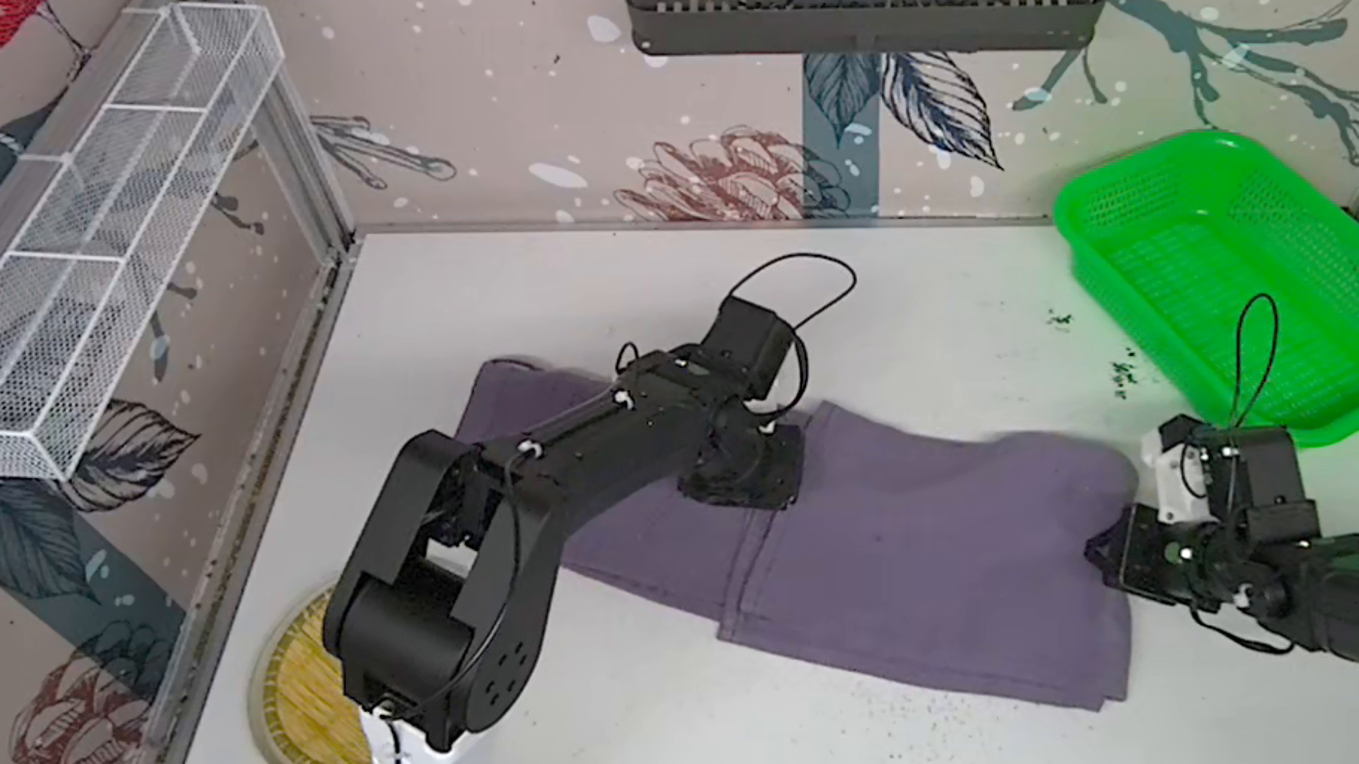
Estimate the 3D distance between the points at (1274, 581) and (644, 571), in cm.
51.7
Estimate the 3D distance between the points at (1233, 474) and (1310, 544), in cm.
6.9
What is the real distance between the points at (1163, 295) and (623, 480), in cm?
73.5
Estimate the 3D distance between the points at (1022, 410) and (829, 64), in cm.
41.4
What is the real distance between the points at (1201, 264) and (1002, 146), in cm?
25.7
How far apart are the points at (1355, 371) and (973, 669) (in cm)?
52.4
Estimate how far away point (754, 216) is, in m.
1.29
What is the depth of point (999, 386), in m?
1.10
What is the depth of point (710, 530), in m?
0.97
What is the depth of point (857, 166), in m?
1.25
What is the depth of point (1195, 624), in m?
0.81
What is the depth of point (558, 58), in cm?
114.6
